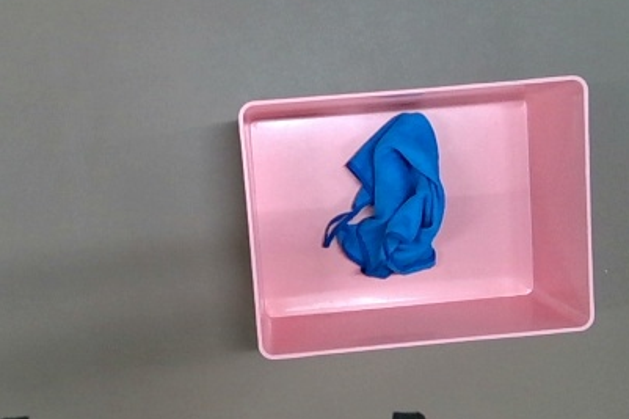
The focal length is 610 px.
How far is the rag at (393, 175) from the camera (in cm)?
63.6
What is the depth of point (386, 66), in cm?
63.8
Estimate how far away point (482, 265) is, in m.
0.664
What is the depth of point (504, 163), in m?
0.651
